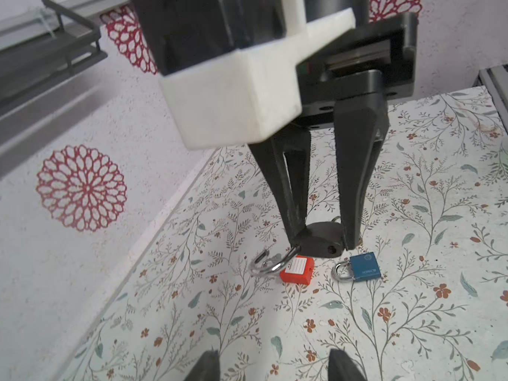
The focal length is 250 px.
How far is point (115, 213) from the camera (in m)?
0.589
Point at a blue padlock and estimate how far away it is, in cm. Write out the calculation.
Position in the image: (362, 265)
Endpoints: (332, 273), (377, 264)
Span in the image = sqrt((377 - 332)**2 + (273 - 264)**2) = 46 px
True span ~ 6.3 cm
Distance = focal length * true span / span in the image = 250 * 6.3 / 46 = 34.2 cm
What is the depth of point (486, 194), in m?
0.368
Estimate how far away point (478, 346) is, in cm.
25.7
